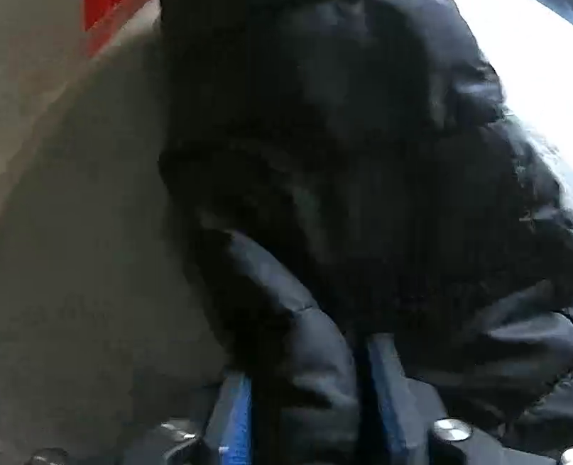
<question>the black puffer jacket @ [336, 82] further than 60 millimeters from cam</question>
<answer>yes</answer>
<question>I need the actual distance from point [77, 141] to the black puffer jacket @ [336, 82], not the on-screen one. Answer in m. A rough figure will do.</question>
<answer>0.11 meters</answer>
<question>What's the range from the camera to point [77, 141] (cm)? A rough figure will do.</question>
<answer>17 centimeters</answer>
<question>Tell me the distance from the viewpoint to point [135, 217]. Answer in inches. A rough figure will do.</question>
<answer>6 inches</answer>
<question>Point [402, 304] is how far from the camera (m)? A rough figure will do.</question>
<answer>0.12 meters</answer>
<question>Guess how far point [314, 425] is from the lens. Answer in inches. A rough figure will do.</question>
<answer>4 inches</answer>
